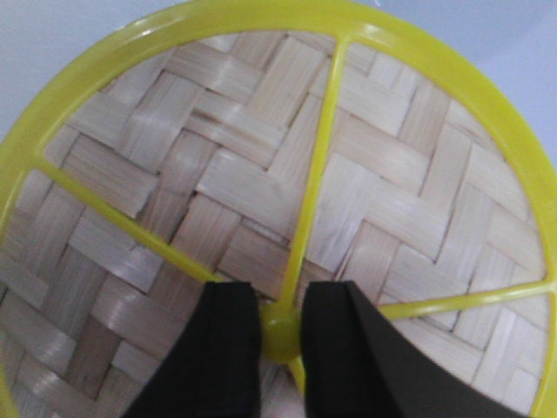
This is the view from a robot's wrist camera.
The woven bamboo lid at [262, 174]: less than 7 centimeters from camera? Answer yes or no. No.
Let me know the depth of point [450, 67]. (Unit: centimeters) It's 17.1 centimeters away.
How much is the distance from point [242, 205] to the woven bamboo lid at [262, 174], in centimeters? Close to 1.3 centimeters.
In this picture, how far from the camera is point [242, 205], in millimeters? About 138 millimeters.
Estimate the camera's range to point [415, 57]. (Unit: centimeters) Estimated at 17.0 centimeters.
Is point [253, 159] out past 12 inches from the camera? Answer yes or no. No.
